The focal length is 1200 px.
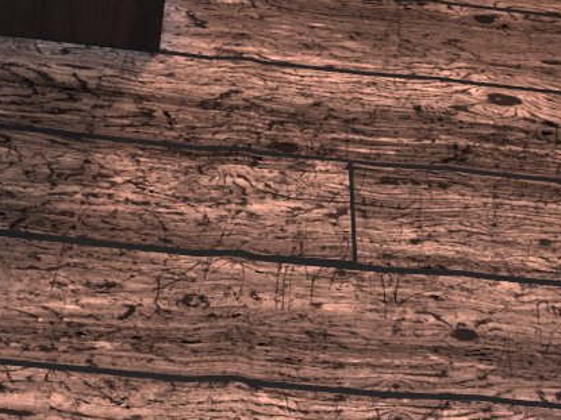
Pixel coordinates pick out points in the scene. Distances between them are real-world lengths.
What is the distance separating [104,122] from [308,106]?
311mm

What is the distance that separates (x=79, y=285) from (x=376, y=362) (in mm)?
391

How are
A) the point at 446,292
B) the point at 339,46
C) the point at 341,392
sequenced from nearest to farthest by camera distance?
the point at 341,392, the point at 446,292, the point at 339,46

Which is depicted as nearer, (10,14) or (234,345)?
(234,345)

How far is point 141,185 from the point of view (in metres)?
1.66

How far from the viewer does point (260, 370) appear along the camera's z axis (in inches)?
58.2

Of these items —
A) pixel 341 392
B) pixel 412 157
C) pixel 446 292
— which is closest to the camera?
pixel 341 392

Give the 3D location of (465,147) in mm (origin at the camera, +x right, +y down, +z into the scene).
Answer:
(277, -93, 1804)

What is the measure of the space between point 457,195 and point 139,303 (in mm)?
504

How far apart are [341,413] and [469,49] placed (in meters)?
0.76

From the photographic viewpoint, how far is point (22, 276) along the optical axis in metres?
1.52

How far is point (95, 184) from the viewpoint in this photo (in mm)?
1645

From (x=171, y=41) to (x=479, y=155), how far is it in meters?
0.51

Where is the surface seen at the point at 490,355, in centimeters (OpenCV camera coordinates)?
(27, 19, 155)

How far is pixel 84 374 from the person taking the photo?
1.44m

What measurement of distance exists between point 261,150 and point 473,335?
16.2 inches

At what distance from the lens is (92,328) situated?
148 cm

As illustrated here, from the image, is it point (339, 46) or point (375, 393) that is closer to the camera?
point (375, 393)

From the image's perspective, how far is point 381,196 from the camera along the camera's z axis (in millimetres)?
1710

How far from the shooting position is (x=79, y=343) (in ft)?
4.81

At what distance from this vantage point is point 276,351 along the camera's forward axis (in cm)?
150

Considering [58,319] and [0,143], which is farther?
[0,143]

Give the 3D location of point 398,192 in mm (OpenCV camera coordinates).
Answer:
(168, -25, 1721)
